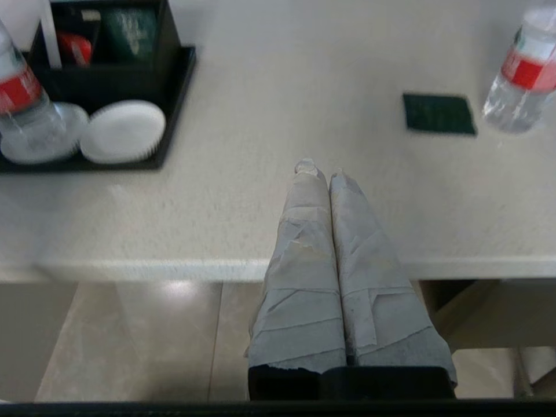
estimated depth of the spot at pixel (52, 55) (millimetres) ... 484
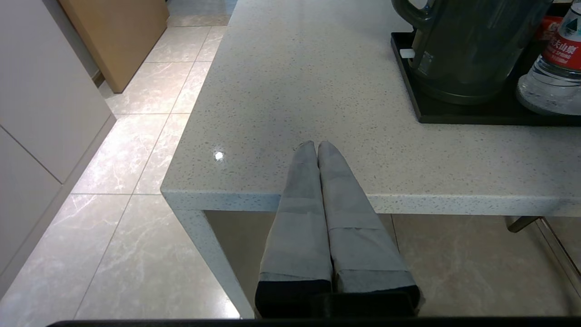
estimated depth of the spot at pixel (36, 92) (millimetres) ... 1316
